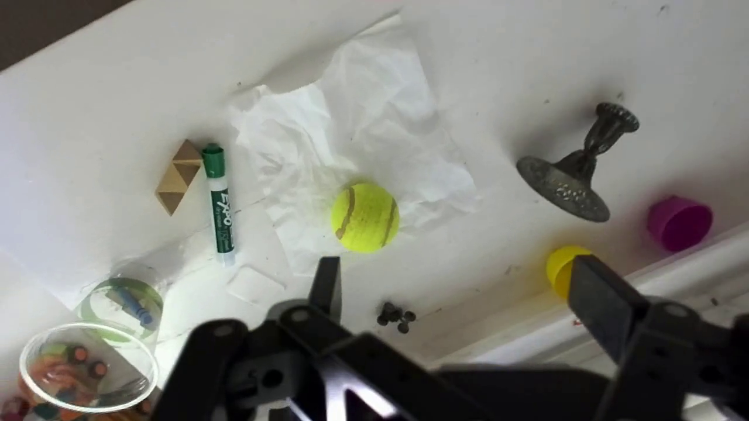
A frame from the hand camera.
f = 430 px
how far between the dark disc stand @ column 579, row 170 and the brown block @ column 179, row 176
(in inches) About 13.7 inches.
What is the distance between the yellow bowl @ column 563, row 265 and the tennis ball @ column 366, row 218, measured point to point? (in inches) About 9.2 inches.
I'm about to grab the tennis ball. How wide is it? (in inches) About 2.4 inches.
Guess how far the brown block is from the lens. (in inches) About 14.1 inches.
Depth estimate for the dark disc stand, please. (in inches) About 15.2 inches.
